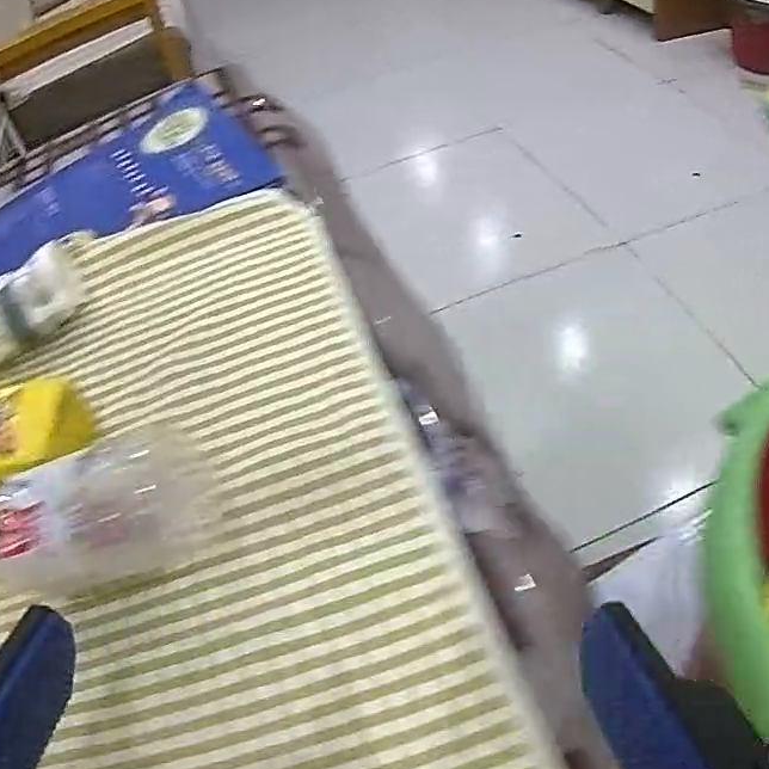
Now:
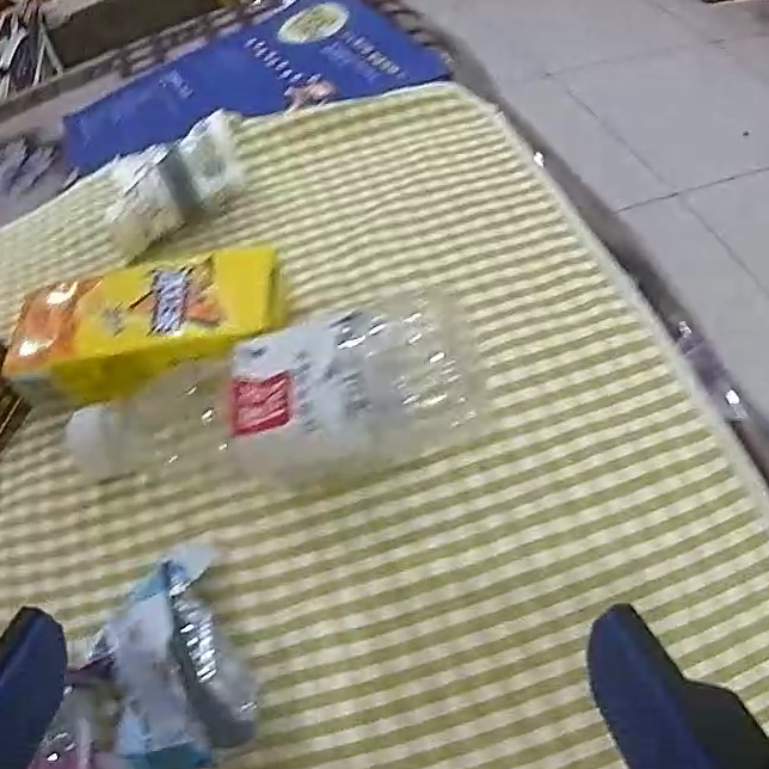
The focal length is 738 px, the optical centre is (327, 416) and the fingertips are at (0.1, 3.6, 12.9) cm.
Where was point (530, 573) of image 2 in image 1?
[245, 682]
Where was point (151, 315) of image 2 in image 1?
out of view
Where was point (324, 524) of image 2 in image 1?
[92, 628]
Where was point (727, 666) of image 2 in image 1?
out of view
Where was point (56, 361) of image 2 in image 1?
out of view
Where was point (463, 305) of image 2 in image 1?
[237, 423]
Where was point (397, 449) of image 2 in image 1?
[142, 566]
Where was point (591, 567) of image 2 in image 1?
[301, 679]
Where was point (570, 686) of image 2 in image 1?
out of view
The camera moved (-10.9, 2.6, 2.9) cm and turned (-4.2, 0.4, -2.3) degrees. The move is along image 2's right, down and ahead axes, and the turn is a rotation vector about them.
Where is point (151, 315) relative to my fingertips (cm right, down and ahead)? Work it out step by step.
Match in image 1: out of view, so can't triangulate
Depth ≈ 31.7 cm
Right of the camera ≈ -7.8 cm
Down from the camera ≈ -4.4 cm
Offset = (right, down, depth) − fingertips = (-7.8, -4.4, 31.7) − (0.1, 3.6, 12.9) = (-7.9, -8.0, 18.8) cm
Would closing now pinch that exact spot? no
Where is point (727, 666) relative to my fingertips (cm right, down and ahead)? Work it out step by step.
Match in image 1: out of view, so can't triangulate
Depth ≈ 21.1 cm
Right of the camera ≈ 13.5 cm
Down from the camera ≈ 8.4 cm
Offset = (right, down, depth) − fingertips = (13.5, 8.4, 21.1) − (0.1, 3.6, 12.9) = (13.4, 4.8, 8.2) cm
Would closing now pinch that exact spot? no
